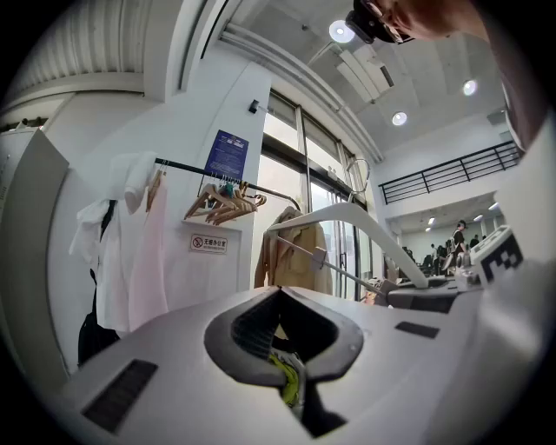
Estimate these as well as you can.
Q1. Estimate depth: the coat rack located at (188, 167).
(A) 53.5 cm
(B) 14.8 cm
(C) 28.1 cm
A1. (A) 53.5 cm

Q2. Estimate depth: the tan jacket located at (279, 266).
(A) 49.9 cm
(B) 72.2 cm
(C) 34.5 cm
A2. (B) 72.2 cm

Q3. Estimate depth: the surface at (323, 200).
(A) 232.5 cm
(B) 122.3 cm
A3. (A) 232.5 cm

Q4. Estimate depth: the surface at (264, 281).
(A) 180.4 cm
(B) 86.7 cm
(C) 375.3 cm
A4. (B) 86.7 cm

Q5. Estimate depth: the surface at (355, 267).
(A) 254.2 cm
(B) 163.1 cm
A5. (A) 254.2 cm

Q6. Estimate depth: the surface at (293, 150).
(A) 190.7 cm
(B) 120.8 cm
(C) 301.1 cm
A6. (A) 190.7 cm

